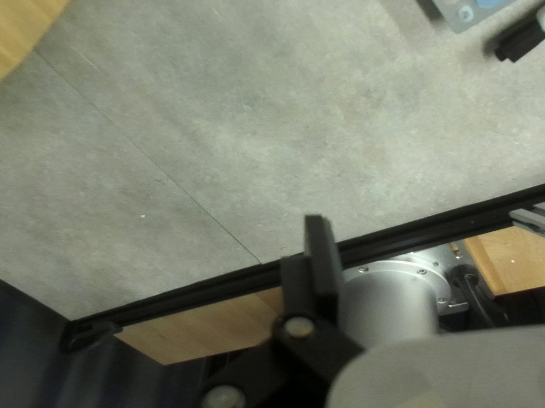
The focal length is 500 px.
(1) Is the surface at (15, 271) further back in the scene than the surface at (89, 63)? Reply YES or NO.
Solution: YES.
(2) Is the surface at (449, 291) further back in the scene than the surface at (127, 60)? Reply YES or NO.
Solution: YES.
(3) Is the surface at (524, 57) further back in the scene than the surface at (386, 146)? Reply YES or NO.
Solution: NO.
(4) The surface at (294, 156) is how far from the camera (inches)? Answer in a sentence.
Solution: In camera coordinates, the surface at (294, 156) has a depth of 15.7 in.
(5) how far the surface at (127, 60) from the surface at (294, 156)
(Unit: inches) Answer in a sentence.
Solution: Taking depth into account, the surface at (127, 60) and the surface at (294, 156) are 5.5 in apart.
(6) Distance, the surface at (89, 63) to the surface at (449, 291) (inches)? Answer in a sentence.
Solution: The segment joining the surface at (89, 63) and the surface at (449, 291) has a length of 15.2 in.
